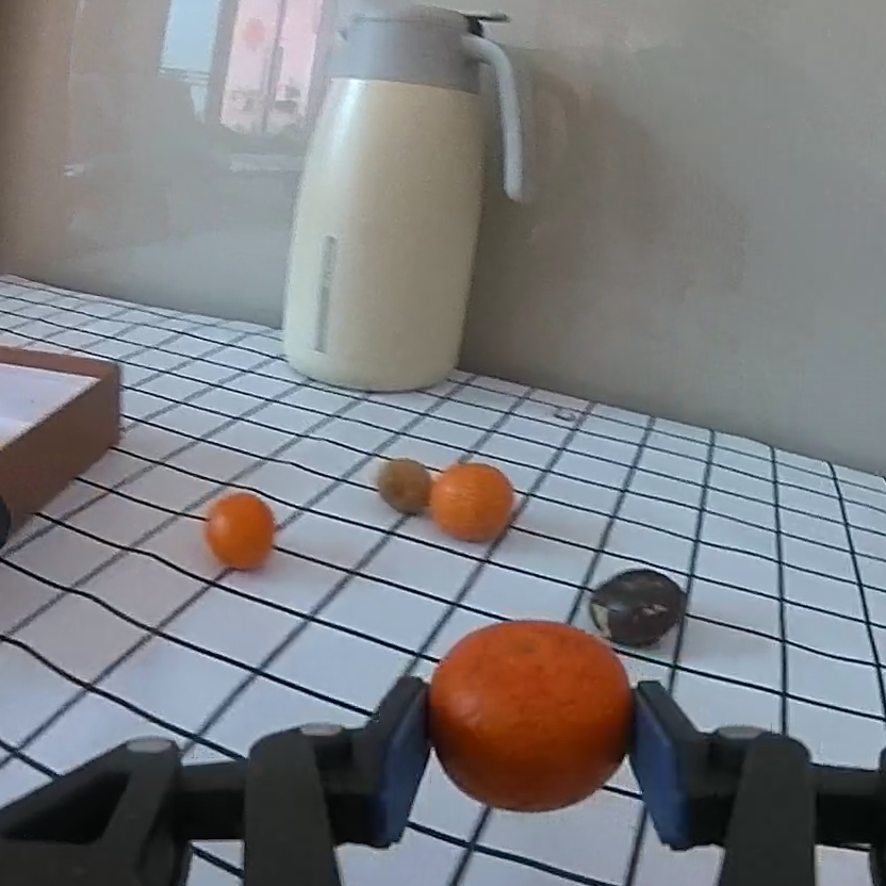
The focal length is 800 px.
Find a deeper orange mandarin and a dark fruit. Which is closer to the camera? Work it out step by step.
Deeper orange mandarin: pixel (529, 711), depth ≈ 13.0 cm
Dark fruit: pixel (637, 606), depth ≈ 31.5 cm
Depths: 13.0 < 31.5
Closer to the camera: deeper orange mandarin
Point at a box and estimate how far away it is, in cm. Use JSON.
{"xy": [61, 426], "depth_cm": 34.0}
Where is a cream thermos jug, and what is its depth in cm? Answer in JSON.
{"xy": [391, 212], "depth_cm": 49.8}
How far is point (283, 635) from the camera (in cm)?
29.4
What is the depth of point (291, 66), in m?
0.589
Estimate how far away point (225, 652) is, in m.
0.278
